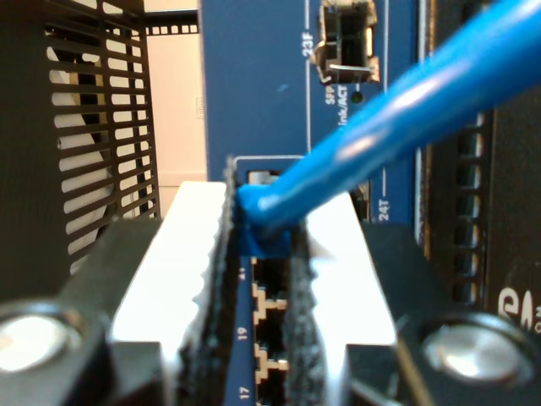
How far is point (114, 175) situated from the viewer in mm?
443

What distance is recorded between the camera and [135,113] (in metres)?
0.500

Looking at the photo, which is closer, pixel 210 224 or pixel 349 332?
pixel 349 332

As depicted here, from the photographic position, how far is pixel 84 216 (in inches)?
15.28

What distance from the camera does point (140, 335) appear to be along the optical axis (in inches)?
2.57

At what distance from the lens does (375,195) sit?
11.6 cm

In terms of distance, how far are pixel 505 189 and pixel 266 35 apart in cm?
5.9

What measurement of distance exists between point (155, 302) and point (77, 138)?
33.9 centimetres

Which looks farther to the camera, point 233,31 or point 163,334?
point 233,31

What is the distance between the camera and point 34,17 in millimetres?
326

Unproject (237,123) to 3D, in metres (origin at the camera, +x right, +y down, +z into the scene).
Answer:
(-0.009, -0.017, 0.115)

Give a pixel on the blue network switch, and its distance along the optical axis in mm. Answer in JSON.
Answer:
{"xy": [262, 85], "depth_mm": 114}

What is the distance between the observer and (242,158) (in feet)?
0.382

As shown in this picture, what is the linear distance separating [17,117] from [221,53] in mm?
244

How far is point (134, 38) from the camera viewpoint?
51.1cm

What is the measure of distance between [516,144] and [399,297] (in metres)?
0.046

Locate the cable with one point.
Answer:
[398, 110]

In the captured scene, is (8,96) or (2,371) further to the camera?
(8,96)

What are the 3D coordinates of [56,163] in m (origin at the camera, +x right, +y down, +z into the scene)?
(-0.149, -0.025, 0.351)
